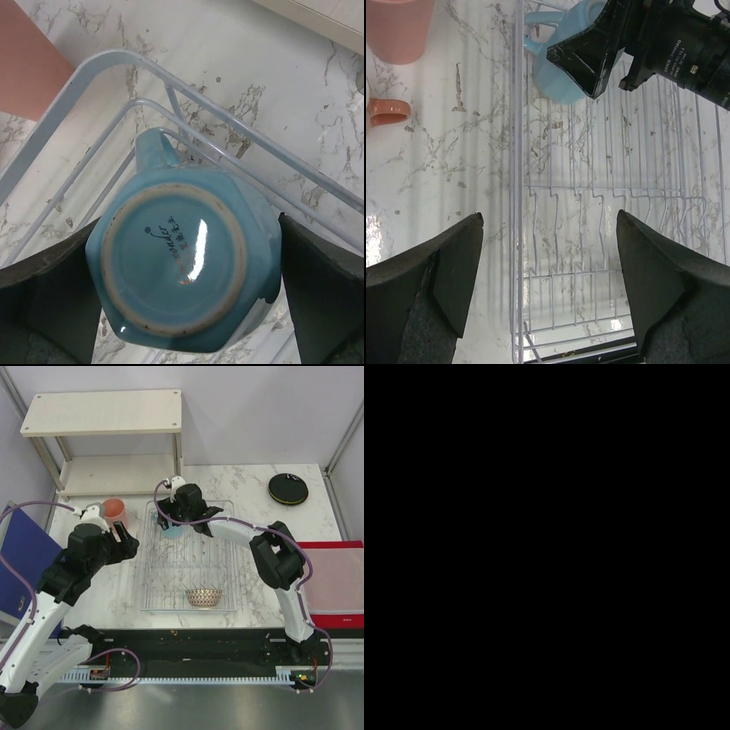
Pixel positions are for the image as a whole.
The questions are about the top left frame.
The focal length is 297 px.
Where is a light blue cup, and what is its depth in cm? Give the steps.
Position in the image: (181, 261)
Edge pixels: (144, 346), (228, 173)
Size in pixels = sqrt((228 - 144)**2 + (346 - 173)**2) = 192 px
Actual size ~ 6.1 cm
Distance = focal length * actual size / size in pixels = 297 * 6.1 / 192 = 9.4 cm
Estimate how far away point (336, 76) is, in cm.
22.0
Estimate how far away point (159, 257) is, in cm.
9.4
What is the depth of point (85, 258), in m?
0.107
